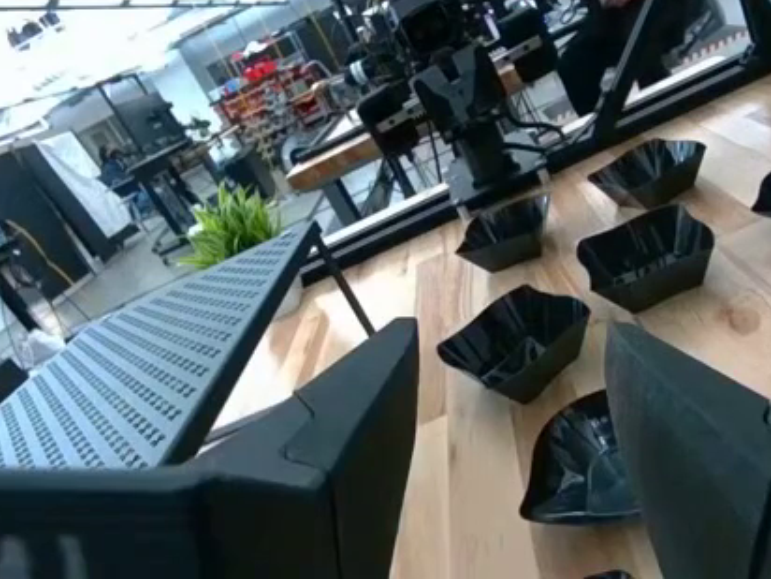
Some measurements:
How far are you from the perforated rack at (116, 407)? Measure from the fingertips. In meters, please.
0.302

